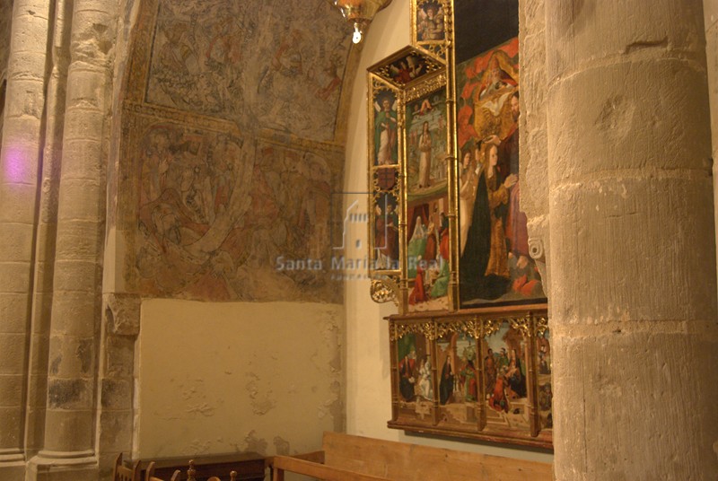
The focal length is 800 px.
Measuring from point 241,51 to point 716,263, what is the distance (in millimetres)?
7118

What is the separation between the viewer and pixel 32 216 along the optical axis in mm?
8047

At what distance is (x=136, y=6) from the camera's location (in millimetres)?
7840

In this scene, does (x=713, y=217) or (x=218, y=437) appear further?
(x=218, y=437)

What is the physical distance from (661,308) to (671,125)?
490 mm

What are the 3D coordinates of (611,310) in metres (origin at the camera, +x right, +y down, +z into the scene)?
(0.67, 0.19, 2.11)

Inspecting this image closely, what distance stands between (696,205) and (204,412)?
6.65m

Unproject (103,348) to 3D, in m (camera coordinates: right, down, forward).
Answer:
(-2.45, 1.04, 7.67)

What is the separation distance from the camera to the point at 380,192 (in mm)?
7855

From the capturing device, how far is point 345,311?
29.8 ft

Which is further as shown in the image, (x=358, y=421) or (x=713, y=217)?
(x=358, y=421)

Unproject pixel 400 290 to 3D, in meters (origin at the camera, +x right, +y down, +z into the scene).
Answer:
(0.39, 0.47, 7.54)

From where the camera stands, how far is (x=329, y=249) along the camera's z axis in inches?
358

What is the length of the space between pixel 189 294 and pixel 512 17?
4104 millimetres

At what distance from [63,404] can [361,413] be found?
9.92 feet

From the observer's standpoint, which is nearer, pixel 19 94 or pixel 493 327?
pixel 493 327

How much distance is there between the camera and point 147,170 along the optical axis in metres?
7.98

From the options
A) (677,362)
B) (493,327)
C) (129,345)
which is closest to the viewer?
(677,362)

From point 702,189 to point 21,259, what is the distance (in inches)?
285

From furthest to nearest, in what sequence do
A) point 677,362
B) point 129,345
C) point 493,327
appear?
1. point 129,345
2. point 493,327
3. point 677,362

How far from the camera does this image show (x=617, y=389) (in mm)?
2053

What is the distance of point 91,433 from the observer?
296 inches

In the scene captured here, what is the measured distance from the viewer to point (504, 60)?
660 cm
